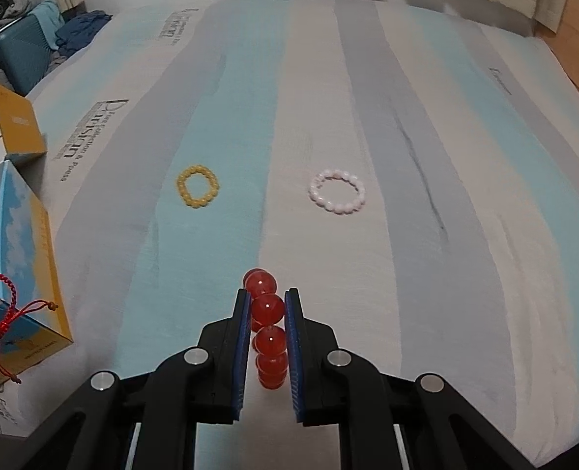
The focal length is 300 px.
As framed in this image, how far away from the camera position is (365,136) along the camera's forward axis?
17.65 inches

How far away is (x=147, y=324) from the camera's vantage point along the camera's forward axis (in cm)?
28.1

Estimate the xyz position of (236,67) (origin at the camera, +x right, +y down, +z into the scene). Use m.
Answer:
(-0.115, -0.376, 0.596)

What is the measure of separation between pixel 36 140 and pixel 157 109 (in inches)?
9.94

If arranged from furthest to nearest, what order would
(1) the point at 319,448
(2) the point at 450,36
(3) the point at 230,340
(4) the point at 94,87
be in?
(2) the point at 450,36 > (4) the point at 94,87 > (1) the point at 319,448 > (3) the point at 230,340

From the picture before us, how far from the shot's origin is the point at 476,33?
779mm

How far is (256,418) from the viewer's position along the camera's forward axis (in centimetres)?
23.8

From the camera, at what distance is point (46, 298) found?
24.8cm

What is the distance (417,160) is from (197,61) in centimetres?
55.9

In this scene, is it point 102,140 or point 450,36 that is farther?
point 450,36

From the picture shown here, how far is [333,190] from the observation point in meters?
0.381

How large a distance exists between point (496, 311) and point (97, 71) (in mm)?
1038

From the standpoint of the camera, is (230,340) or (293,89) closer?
(230,340)

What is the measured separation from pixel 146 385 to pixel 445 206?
1.301ft

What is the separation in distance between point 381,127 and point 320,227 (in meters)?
0.236

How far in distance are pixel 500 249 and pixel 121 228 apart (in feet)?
1.622

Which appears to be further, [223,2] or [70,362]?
[223,2]

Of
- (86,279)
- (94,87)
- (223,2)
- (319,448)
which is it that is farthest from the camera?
(223,2)

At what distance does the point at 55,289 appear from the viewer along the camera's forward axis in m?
0.281

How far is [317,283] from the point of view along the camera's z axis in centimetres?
31.0

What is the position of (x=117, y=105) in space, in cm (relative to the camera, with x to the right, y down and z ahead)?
(-36.3, -27.5, 52.7)

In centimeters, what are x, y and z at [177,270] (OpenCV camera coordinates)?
(-12.2, 4.0, 31.5)

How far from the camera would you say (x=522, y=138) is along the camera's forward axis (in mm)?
477
